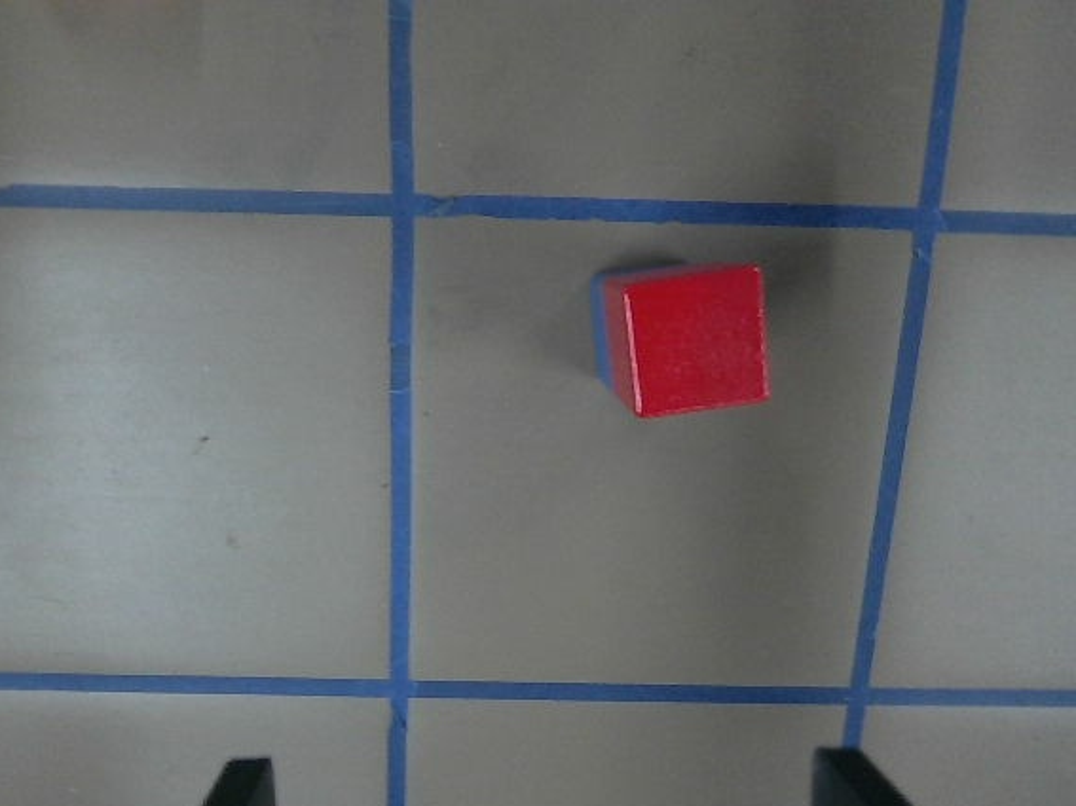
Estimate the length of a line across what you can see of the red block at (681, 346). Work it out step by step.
Physical size ≈ 5.2 cm
Edge pixels: (675, 268), (687, 410)
Apparent size = sqrt((687 - 675)^2 + (410 - 268)^2) = 143 px
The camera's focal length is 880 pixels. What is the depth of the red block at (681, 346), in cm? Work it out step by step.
Distance from the camera = focal length * physical size / apparent size = 880 * 5.2 / 143 = 32.0 cm
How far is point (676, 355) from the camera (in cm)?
32.0
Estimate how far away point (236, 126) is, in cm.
38.7
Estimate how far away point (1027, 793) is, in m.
0.477
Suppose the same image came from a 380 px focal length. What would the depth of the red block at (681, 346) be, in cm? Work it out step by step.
Distance from the camera = focal length * physical size / apparent size = 380 * 5.2 / 143 = 13.8 cm
